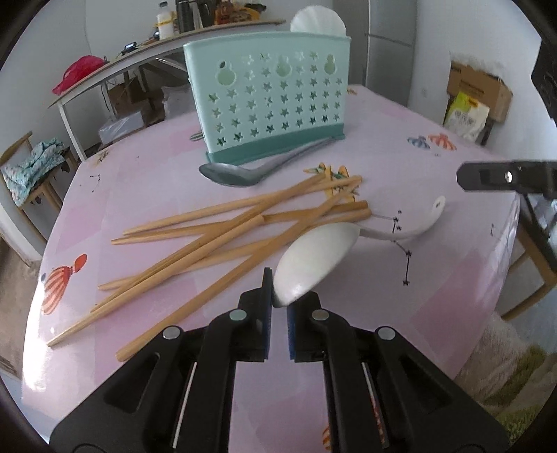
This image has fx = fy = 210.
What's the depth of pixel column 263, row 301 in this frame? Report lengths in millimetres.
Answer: ~87 millimetres
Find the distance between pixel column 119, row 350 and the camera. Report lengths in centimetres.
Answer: ~9.2 centimetres
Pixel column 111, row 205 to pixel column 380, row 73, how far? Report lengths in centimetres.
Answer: ~208.2 centimetres
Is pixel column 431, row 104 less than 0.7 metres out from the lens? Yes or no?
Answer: No
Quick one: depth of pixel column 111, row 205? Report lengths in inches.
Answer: ~7.8 inches
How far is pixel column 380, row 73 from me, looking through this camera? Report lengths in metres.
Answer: ~1.400 metres
